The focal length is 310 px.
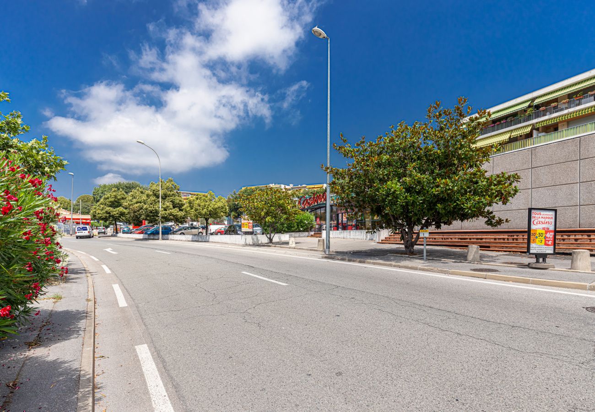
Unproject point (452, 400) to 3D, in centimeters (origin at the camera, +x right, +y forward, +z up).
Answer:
(141, 280, -178)

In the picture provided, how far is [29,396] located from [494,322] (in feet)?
19.7

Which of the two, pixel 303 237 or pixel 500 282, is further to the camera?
pixel 303 237

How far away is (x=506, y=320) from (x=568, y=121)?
36867mm

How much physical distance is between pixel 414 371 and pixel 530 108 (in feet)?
141

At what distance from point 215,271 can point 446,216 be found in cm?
966

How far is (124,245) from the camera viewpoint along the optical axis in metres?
25.7

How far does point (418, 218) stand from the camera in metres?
13.4

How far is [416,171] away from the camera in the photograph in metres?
12.9

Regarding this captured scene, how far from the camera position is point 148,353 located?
159 inches

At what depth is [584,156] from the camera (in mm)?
15125

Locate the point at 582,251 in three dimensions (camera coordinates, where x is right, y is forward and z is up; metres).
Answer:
(8.65, 9.32, -1.38)

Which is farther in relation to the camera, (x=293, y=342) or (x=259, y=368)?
(x=293, y=342)

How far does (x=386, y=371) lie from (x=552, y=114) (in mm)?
40722

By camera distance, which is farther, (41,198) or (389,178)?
(389,178)

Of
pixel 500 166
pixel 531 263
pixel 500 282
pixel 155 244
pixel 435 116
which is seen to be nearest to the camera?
pixel 500 282

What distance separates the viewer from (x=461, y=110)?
12539mm

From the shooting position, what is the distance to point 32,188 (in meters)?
3.44

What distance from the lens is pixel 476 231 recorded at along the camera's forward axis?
768 inches

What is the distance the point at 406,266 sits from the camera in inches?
446

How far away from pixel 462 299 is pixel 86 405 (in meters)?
6.46

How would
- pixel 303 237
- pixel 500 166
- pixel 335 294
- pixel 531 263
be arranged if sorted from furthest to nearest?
pixel 303 237
pixel 500 166
pixel 531 263
pixel 335 294

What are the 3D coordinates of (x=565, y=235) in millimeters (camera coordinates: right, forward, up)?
(13169, 15117, -1431)
